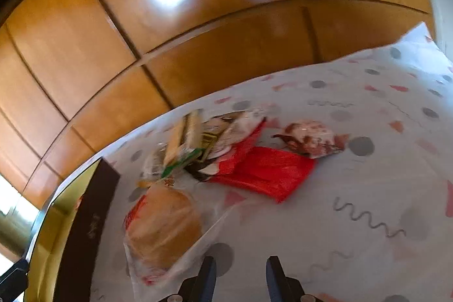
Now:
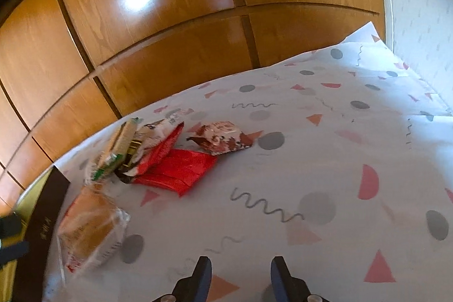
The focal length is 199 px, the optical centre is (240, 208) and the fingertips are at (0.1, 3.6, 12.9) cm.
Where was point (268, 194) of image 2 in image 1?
[371, 206]
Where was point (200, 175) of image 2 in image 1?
[298, 180]
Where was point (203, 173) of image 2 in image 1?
[301, 178]
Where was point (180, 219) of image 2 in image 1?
[279, 229]
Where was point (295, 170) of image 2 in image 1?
[391, 182]
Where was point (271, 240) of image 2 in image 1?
[378, 256]
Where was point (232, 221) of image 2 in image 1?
[339, 235]
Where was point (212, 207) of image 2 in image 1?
[315, 217]
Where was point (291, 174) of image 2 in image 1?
[387, 186]
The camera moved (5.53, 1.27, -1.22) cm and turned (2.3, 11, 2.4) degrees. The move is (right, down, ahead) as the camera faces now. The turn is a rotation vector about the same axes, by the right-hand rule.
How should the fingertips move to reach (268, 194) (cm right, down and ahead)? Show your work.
Match in image 1: (371, 206)
Lens distortion: too large to triangulate
Depth by eye ≈ 16.9 cm
Right of the camera = (x - centre x) * depth / focal length = (268 - 240) * 16.9 / 199 = 2.4 cm
Down from the camera = (y - centre y) * depth / focal length = (194 - 208) * 16.9 / 199 = -1.2 cm
Offset = (right, down, depth) - fingertips = (2.4, -1.2, 16.9) - (0.1, 3.6, 12.9) = (2.3, -4.8, 4.0) cm
Between the fingers? no
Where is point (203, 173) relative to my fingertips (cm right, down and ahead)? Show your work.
Match in image 1: (301, 178)
Lens distortion: small
Without the rotation = (301, 178) rotated by (-2.3, -11, -2.4) degrees = (260, 185)
Disparity in x = 260 - 203 = 57 px
Pixels from centre = 260 - 240 = 20 px
Depth = (focal length * move right - pixels from centre * move ahead) / disparity = (199 * 5.53 - 20 * (-1.22)) / 57 = (1100.47 - (-24.4)) / 57 = 1124.87 / 57 = 19.7 cm
Right of the camera = (x - centre x) * depth / focal length = (203 - 240) * 19.7 / 199 = -3.7 cm
Down from the camera = (y - centre y) * depth / focal length = (173 - 208) * 19.7 / 199 = -3.5 cm
Offset = (right, down, depth) - fingertips = (-3.7, -3.5, 19.7) - (0.1, 3.6, 12.9) = (-3.8, -7.1, 6.8) cm
Between the fingers? no
